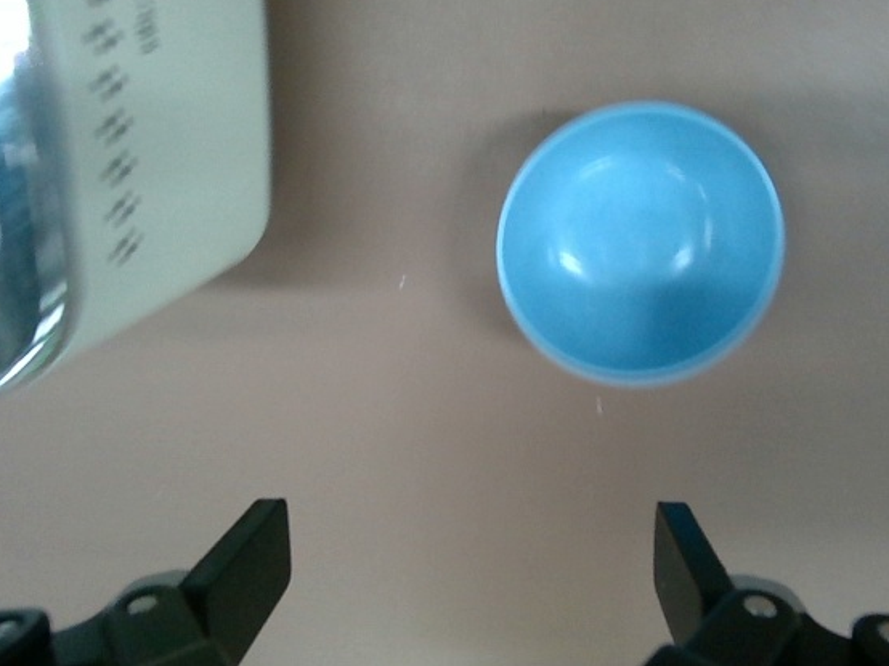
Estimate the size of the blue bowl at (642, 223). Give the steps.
Actual size ≈ 13.6 cm
Opposite edges: (498, 244), (783, 244)
Apparent size = 783 - 498 = 285 px
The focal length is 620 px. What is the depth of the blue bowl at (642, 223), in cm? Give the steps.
Distance from the camera = focal length × actual size / apparent size = 620 × 13.6 / 285 = 29.6 cm
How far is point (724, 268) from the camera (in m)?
0.319
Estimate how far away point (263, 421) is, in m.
0.388
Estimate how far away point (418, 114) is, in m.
0.328
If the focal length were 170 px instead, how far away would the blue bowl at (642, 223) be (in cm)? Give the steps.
Distance from the camera = focal length × actual size / apparent size = 170 × 13.6 / 285 = 8.1 cm
